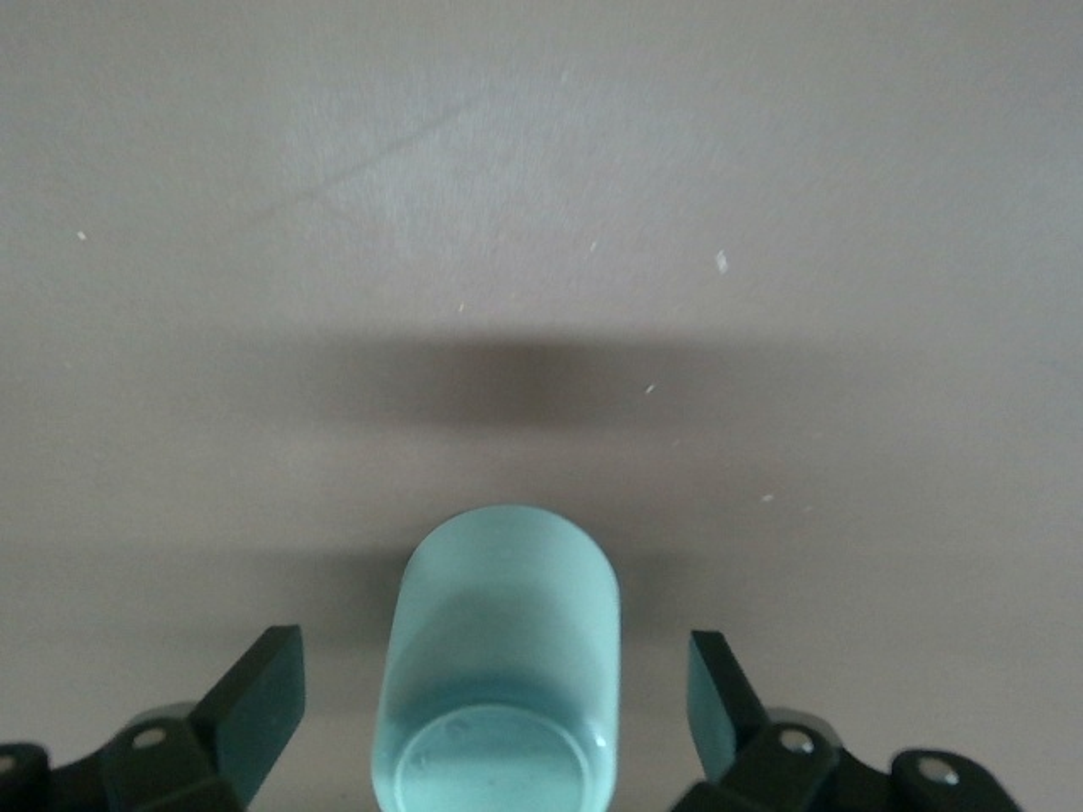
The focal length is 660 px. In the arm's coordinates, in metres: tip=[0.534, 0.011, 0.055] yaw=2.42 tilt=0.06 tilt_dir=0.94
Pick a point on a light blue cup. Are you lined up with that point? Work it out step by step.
Light blue cup: at (501, 677)
Where the gripper would land: (502, 646)
Error right in the image ~ 0.000 m
Error up in the image ~ 0.003 m
Image right, in the arm's axes = (cos(yaw), sin(yaw)) = (cos(2.42), sin(2.42)) = (-0.751, 0.661)
Image up, in the arm's axes = (-sin(yaw), cos(yaw)) = (-0.661, -0.751)
Move = error right * image right + error up * image up = 0.000 * (-0.751, 0.661) + 0.003 * (-0.661, -0.751) = (-0.002, -0.002) m
Target = tip + move = (0.534, 0.011) + (-0.002, -0.002) = (0.532, 0.009) m
Length of the move = sqrt((-0.002)**2 + (-0.002)**2) = 0.003 m
Lined up (within 0.02 m)? 0.003 < 0.02, so yes
